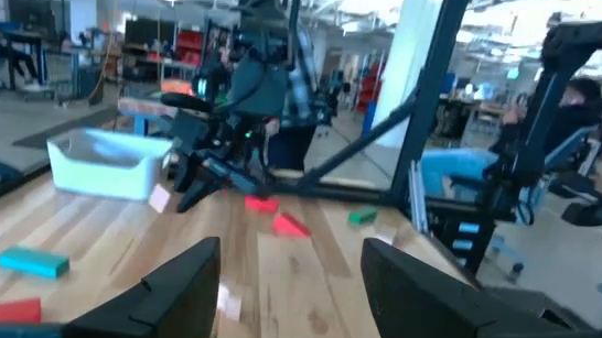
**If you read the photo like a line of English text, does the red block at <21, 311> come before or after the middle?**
before

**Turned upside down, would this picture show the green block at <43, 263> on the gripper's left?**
no

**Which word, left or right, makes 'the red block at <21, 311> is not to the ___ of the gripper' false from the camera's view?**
left

